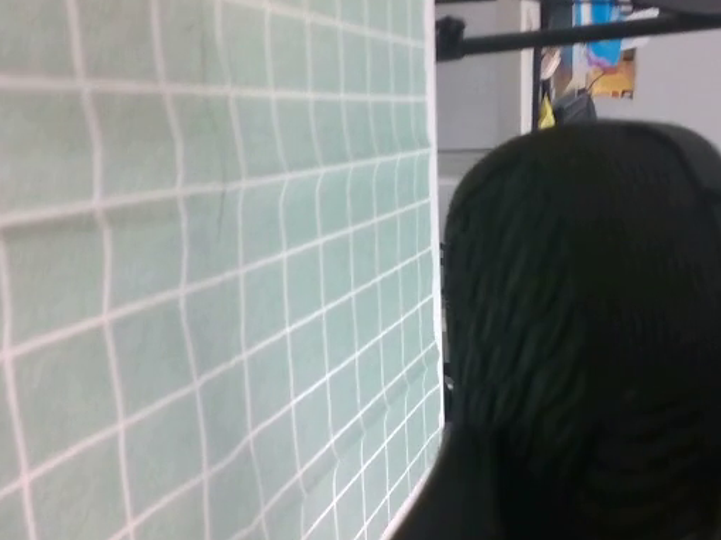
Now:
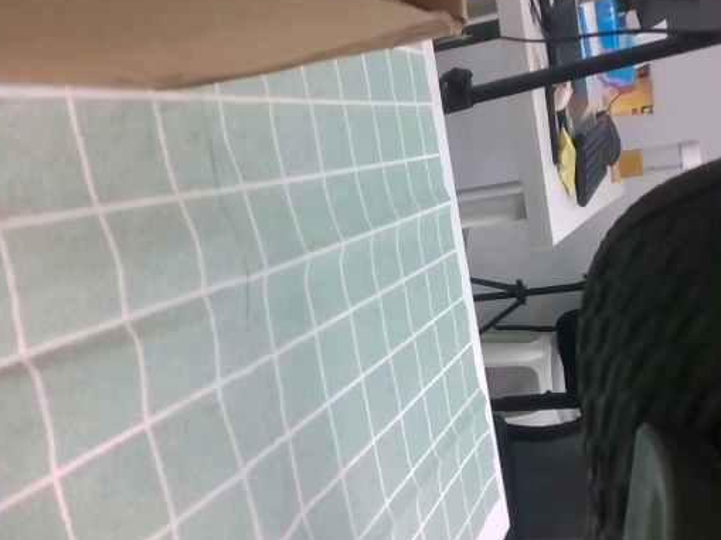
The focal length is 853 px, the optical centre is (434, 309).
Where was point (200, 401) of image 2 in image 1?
[161, 305]
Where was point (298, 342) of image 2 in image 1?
[266, 262]
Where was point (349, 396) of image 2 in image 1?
[309, 326]
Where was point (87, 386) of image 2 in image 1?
[49, 268]
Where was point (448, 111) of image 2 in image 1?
[439, 59]
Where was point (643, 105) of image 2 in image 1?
[624, 89]
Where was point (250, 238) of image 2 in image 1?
[231, 146]
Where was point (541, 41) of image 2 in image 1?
[536, 5]
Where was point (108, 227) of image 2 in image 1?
[90, 105]
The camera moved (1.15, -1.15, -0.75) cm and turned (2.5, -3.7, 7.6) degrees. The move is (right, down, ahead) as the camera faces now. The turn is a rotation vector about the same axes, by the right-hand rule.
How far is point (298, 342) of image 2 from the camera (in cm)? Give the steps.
Match in image 1: (266, 262)
Lens distortion: small
Without the rotation = (266, 262) rotated by (-2.5, 3.7, -7.6) degrees = (320, 318)
Parallax in y = 318 - 342 = -24 px
Pixels from centre = 318 - 309 = 9 px
Depth = (focal length * move down - pixels from centre * move ahead) / parallax = (853 * (-1.15) - 9 * (-0.75)) / (-24) = (-980.95 - (-6.75)) / (-24) = -974.2 / (-24) = 40.6 cm
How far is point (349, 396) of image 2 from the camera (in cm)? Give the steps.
Match in image 1: (309, 326)
Lens distortion: small
Without the rotation = (309, 326) rotated by (-2.5, 3.7, -7.6) degrees = (370, 376)
Parallax in x = 370 - 349 = 21 px
Pixels from centre = 370 - 434 = -64 px
Depth = (focal length * move right - pixels from centre * move ahead) / parallax = (853 * 1.15 - (-64) * (-0.75)) / 21 = (980.95 - 48) / 21 = 932.95 / 21 = 44.4 cm
